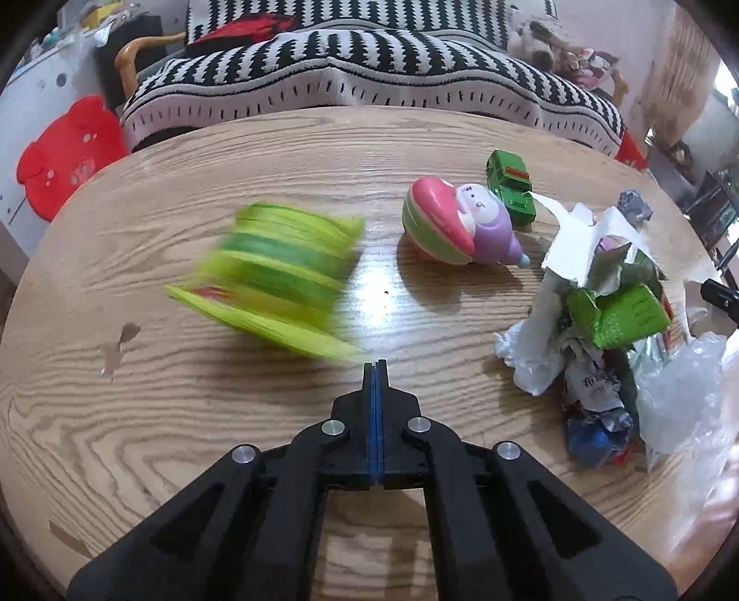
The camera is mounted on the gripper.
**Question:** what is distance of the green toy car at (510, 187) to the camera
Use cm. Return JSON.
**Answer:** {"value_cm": 18.8}

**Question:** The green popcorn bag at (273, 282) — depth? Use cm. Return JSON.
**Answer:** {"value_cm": 10.0}

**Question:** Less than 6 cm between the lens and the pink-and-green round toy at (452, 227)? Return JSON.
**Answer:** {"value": false}

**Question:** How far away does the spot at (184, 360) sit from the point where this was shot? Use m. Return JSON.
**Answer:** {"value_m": 0.126}

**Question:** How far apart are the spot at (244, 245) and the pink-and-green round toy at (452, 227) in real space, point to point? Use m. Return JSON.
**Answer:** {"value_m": 0.094}

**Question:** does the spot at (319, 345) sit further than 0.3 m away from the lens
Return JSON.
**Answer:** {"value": false}

